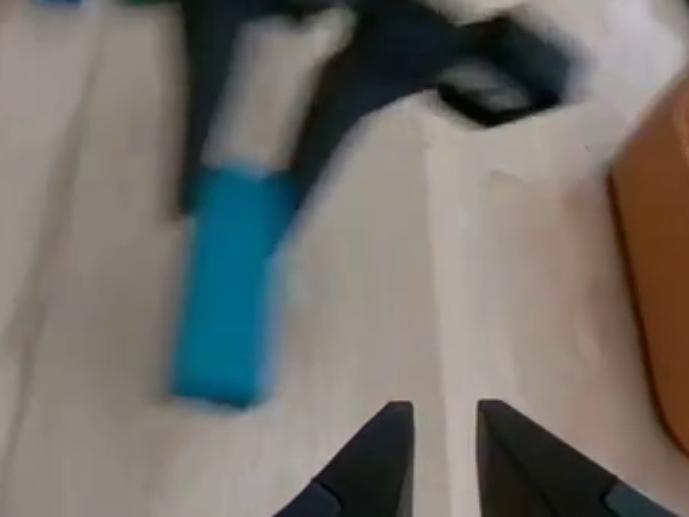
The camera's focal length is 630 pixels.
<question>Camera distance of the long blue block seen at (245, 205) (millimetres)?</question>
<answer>179 millimetres</answer>
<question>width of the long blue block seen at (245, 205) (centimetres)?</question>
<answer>2.4 centimetres</answer>
